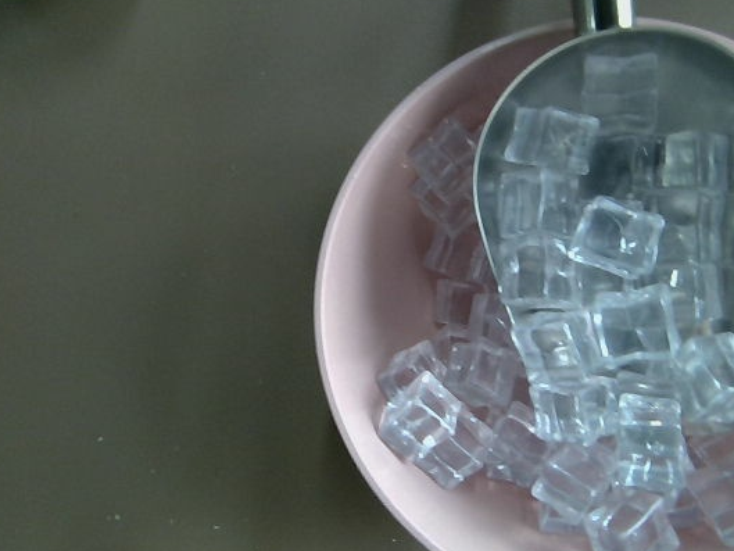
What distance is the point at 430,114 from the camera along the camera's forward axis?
0.776 feet

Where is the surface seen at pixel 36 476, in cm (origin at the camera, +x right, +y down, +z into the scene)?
(-16.9, 10.3, 33.2)

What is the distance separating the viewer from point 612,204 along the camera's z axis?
0.213 metres

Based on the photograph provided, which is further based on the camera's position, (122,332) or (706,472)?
(122,332)

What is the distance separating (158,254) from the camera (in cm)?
33.2

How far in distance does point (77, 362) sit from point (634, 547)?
0.272 metres

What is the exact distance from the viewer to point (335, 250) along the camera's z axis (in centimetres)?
22.4

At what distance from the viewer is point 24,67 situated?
347 millimetres

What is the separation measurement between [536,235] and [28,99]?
28.0 cm

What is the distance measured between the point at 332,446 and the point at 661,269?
176 mm

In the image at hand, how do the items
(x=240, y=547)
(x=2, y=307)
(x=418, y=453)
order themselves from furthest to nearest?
(x=2, y=307)
(x=240, y=547)
(x=418, y=453)

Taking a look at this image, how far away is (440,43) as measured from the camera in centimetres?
32.2

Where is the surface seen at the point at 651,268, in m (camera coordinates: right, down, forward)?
(0.096, -0.002, 0.214)

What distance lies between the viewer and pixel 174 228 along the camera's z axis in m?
0.332

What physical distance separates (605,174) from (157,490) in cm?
25.8

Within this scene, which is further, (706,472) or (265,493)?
(265,493)

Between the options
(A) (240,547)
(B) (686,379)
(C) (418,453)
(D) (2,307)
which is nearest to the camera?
(B) (686,379)

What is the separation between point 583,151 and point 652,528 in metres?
0.134

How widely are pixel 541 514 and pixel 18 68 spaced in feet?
1.118

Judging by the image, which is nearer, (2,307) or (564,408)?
(564,408)

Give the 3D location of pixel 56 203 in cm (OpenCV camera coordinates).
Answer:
(-16.3, -3.8, 34.0)

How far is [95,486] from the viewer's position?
1.076 feet

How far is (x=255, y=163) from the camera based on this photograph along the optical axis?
32.9 centimetres
